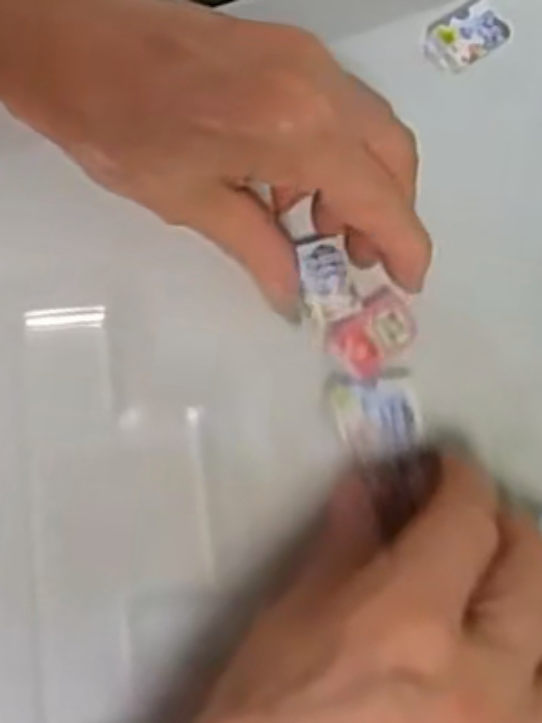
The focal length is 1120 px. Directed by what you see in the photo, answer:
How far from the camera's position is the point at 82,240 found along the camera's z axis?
35.2 cm

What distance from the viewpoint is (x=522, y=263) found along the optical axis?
0.374 m

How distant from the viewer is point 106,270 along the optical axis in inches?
13.86

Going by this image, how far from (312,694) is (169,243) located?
14.2 centimetres

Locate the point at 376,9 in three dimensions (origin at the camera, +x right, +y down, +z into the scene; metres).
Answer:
(0.037, -0.123, 0.383)

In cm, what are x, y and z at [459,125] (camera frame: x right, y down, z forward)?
(6.3, -7.9, 37.7)

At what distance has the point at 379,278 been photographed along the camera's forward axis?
0.362m

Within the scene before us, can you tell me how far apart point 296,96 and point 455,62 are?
112mm

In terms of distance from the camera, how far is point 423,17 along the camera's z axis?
384 millimetres

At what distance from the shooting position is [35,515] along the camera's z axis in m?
0.339

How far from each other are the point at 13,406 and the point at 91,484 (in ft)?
0.109

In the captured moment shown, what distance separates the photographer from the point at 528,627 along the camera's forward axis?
11.92 inches

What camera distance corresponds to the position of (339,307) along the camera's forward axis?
35.7 centimetres

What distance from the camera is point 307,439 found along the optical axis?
1.150ft

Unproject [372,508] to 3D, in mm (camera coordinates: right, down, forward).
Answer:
(28, 40, 336)
